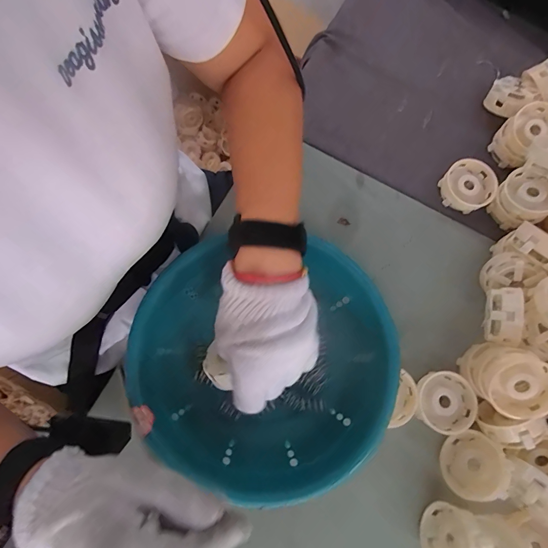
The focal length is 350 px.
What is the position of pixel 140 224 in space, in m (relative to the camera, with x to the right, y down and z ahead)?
(-0.103, -0.038, 0.270)

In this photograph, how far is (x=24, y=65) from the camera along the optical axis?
179 mm

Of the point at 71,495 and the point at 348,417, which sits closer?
the point at 71,495

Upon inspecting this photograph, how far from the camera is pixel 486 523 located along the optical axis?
0.378 metres

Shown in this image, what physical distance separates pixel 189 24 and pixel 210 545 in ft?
1.146

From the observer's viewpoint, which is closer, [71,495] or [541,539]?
[71,495]

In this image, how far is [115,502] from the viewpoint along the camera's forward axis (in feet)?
0.749

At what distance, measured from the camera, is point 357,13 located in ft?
1.793

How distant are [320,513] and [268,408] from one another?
0.153m

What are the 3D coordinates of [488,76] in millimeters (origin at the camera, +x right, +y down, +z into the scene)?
(330, -303, 540)

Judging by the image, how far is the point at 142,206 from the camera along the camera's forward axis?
26.7 centimetres

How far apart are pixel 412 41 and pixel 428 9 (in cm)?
7.1

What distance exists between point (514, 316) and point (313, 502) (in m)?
0.319

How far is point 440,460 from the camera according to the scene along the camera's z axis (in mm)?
411

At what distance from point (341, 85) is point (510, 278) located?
35.5 cm

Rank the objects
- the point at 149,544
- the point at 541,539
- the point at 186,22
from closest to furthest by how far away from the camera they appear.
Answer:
the point at 149,544 → the point at 186,22 → the point at 541,539

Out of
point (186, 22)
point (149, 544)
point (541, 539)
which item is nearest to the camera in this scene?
point (149, 544)

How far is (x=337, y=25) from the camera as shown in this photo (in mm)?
555

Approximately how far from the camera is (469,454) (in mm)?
400

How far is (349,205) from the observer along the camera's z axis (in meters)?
0.481

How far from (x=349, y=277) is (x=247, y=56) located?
0.754 ft

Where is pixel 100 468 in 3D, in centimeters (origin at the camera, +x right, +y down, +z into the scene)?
(-12.4, 13.9, 25.1)
